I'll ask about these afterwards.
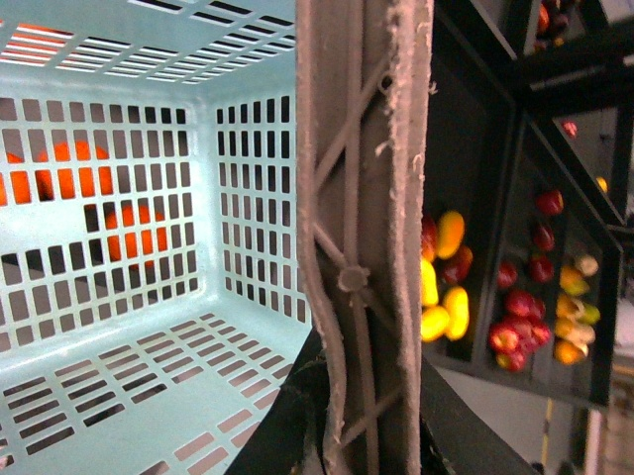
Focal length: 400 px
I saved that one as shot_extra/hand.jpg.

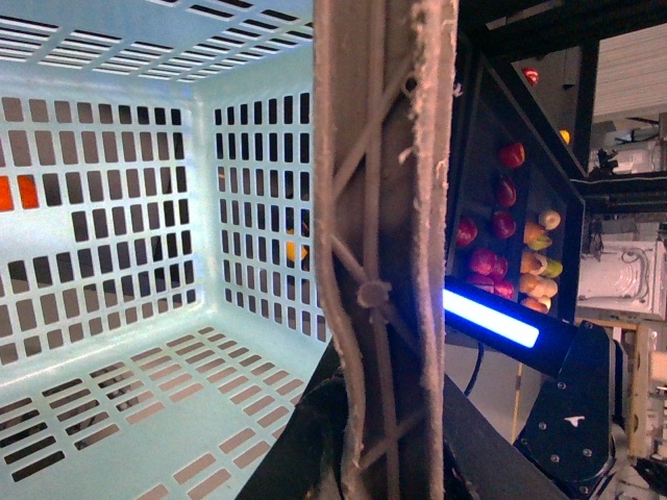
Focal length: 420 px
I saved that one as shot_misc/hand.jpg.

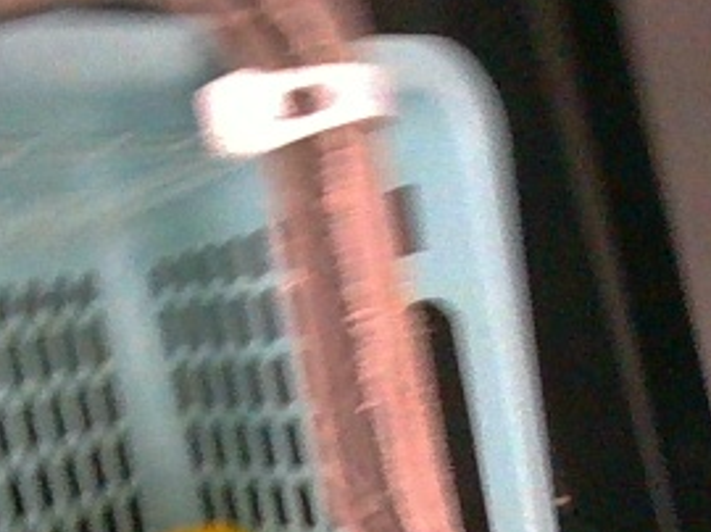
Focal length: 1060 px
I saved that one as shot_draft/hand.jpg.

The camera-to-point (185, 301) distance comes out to 17 in.
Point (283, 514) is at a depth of 17 in.
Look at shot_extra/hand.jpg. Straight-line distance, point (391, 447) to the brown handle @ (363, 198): 2 in.
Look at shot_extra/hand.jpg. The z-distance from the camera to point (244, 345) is 13 in.
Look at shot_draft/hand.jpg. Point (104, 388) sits 18 in from the camera.
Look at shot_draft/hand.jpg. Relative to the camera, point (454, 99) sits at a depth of 14 in.
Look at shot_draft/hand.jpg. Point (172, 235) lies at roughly 17 in from the camera.
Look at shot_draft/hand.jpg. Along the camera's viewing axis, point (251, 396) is 17 in out.
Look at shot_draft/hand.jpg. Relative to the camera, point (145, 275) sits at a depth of 18 in.
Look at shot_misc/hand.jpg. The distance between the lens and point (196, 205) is 14 in.
